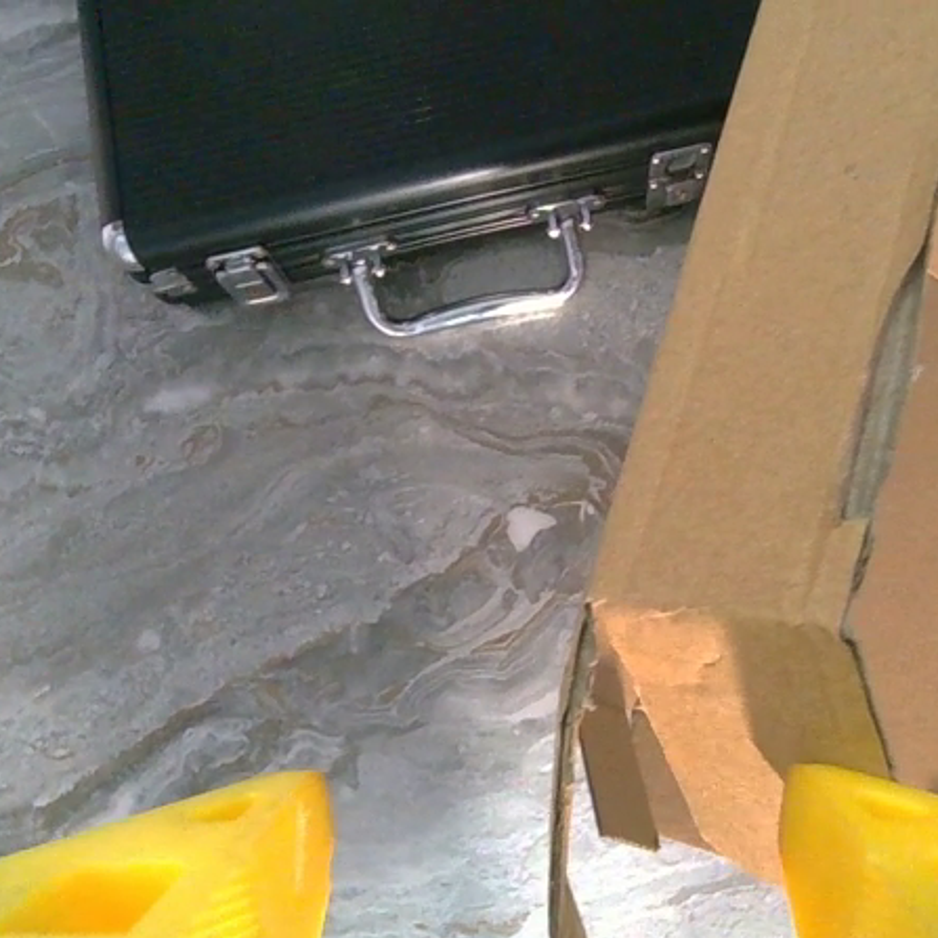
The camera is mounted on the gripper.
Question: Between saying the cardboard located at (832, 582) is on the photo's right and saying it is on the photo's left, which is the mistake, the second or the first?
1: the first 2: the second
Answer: 2

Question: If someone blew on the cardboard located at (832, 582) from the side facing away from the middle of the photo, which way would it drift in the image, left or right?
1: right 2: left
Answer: 2

